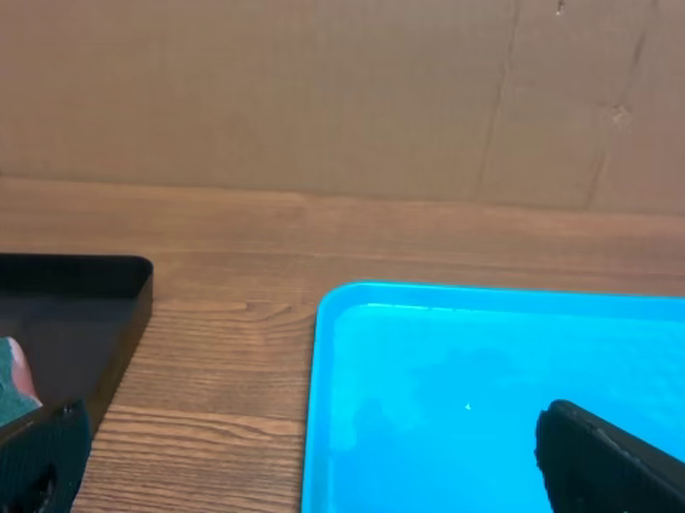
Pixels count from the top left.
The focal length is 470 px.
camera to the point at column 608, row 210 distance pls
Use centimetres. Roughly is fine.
64 centimetres
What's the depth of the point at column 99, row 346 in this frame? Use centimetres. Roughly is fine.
33 centimetres
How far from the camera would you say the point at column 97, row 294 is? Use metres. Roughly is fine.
0.38 metres
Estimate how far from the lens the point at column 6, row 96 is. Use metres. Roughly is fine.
0.57 metres
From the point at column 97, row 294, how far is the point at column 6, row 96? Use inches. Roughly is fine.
15 inches
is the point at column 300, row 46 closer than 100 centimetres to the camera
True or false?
true
